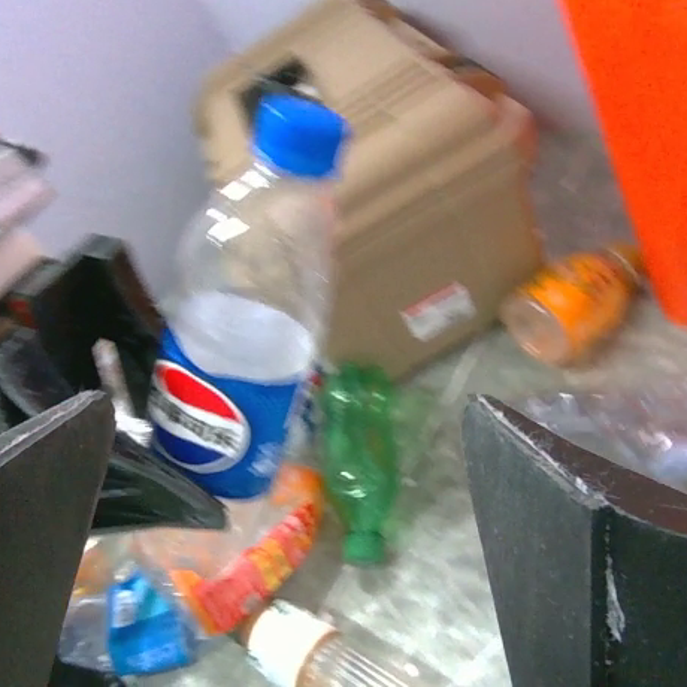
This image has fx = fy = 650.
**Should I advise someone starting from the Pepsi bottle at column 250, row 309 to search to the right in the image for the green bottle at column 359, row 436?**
yes

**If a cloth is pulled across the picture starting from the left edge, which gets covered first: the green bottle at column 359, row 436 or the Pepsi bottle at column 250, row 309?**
the Pepsi bottle

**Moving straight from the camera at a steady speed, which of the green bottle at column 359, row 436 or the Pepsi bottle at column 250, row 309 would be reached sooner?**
the Pepsi bottle

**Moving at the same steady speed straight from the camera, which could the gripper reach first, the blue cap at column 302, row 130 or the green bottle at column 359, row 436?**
the blue cap

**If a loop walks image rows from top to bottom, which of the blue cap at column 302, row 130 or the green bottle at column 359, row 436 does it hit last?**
the green bottle

